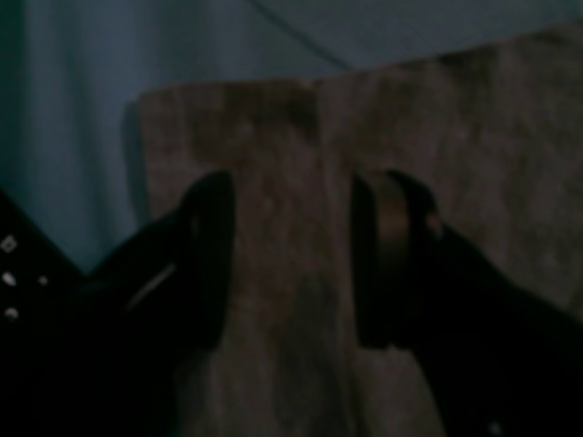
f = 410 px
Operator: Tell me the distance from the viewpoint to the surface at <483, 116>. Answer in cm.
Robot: Close to 15.2cm.
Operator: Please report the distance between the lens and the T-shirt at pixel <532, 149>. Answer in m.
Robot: Depth: 0.149m.
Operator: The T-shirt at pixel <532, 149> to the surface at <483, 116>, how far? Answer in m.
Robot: approx 0.021m
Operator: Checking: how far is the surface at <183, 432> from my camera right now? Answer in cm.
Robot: 16.1cm, roughly.
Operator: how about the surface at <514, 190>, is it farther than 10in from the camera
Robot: no
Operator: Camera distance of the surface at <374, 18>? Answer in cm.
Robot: The camera is 16.1cm from the surface at <374, 18>.
